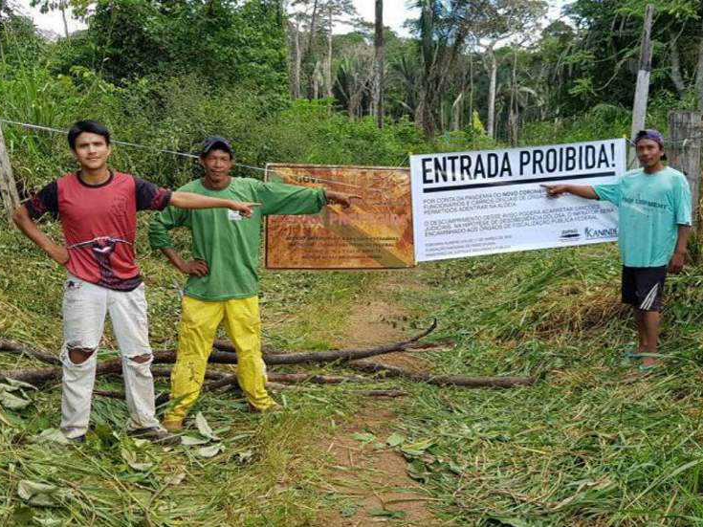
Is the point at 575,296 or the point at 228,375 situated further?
the point at 575,296

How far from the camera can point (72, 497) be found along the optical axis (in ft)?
8.82

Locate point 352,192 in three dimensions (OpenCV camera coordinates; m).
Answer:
(0.01, -0.48, 4.72)

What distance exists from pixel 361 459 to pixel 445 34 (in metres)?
18.2

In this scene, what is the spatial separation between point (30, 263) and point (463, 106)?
42.6 m

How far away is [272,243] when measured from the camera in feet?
15.6

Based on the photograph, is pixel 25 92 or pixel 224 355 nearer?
pixel 224 355

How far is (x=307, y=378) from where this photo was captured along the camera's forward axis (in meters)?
4.49

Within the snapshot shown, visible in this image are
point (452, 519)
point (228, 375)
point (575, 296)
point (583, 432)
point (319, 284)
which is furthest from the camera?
point (319, 284)

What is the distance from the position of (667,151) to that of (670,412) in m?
2.03

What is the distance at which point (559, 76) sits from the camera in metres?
16.4

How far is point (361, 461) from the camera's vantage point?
11.6 ft

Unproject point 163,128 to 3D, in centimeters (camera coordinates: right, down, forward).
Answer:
(-243, -174, 906)

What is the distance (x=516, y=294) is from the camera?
20.4 feet

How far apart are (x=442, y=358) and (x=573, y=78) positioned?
12679 millimetres

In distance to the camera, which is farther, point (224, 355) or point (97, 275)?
point (224, 355)

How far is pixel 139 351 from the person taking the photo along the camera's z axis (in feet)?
11.2

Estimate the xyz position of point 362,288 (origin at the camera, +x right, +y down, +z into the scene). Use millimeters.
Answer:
(121, 280, 7811)

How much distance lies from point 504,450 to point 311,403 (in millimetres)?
1195

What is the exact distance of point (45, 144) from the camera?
6517 mm

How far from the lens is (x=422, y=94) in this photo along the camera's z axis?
2089 cm

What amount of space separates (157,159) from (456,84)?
3711cm

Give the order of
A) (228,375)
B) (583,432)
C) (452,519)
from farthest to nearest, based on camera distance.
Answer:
(228,375)
(583,432)
(452,519)
